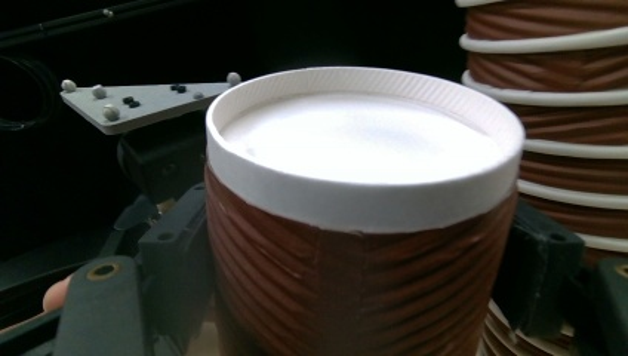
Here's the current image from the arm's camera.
**Depth-wise, which is further back, the point at x=538, y=193 or the cup near x=356, y=223?
A: the cup near x=356, y=223
B: the point at x=538, y=193**
B

**How far from the camera would you say the point at x=532, y=278 is?
A: 15.0 centimetres
B: 6.9 centimetres**
B

**i need the depth for the point at x=40, y=122
A: 60.3 centimetres
B: 97.7 centimetres**
B

